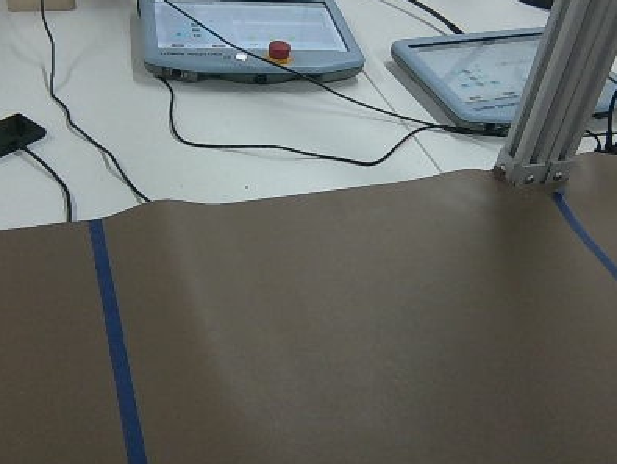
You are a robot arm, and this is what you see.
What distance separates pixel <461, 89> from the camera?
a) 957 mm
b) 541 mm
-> a
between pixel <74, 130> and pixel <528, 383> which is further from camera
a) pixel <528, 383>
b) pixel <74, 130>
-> b
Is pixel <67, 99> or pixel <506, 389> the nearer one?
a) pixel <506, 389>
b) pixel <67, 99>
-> a
